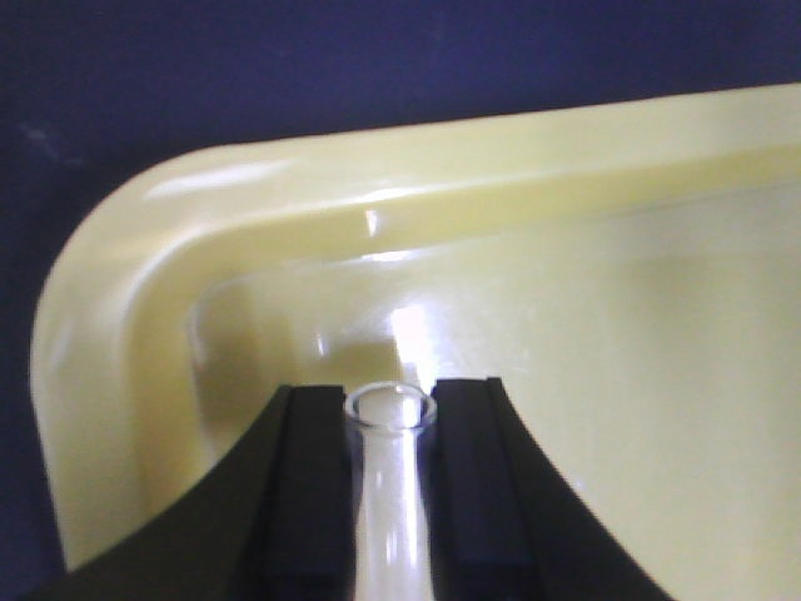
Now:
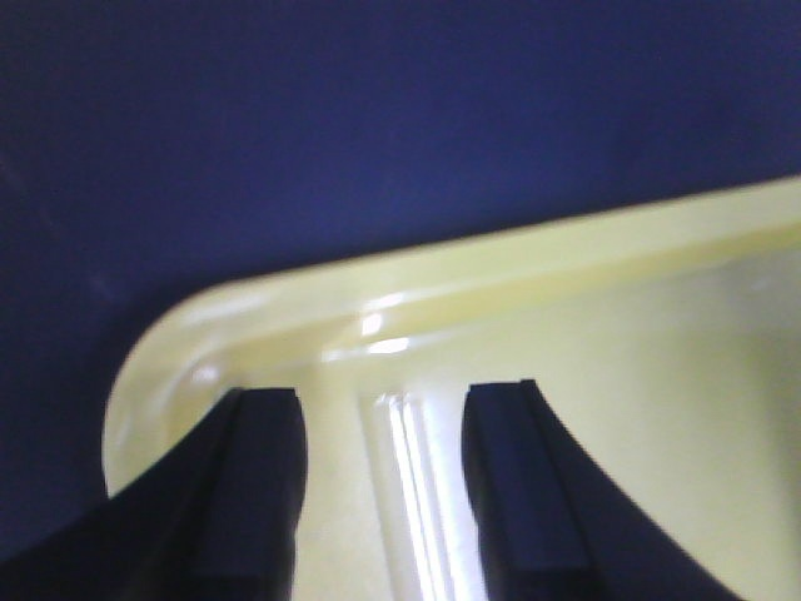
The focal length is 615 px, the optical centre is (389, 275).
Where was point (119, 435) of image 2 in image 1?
[58, 346]
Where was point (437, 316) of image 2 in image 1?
[500, 213]
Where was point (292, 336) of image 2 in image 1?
[308, 224]
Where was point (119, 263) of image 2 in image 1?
[66, 104]
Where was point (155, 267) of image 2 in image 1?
[118, 114]
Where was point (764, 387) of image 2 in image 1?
out of view
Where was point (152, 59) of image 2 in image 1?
out of view
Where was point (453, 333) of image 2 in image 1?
[511, 238]
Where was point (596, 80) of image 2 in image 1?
out of view
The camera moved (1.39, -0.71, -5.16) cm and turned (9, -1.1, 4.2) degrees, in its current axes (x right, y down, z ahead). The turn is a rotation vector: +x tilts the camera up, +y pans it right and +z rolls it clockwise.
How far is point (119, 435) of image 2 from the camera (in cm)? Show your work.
In image 1: (58, 346)
Lens distortion: small
Without the rotation = (58, 346) rotated by (-9, 1.1, -4.2) degrees = (72, 470)
Disparity in x = 72 - 119 = -47 px
Pixels from centre = 72 - 389 = -317 px
Depth = (focal length · move right - pixels from centre · move ahead) / disparity = (615 · 1.39 - (-317) · (-5.16)) / (-47) = (854.85 - 1635.72) / (-47) = -780.87 / (-47) = 16.6 cm
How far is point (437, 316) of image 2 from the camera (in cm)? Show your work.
In image 1: (500, 213)
Lens distortion: small
Without the rotation = (500, 213) rotated by (-9, 1.1, -4.2) degrees = (510, 301)
Disparity in x = 510 - 437 = 73 px
Pixels from centre = 510 - 389 = 121 px
Depth = (focal length · move right - pixels from centre · move ahead) / disparity = (615 · 1.39 - 121 · (-5.16)) / 73 = (854.85 - (-624.36)) / 73 = 1479.21 / 73 = 20.3 cm
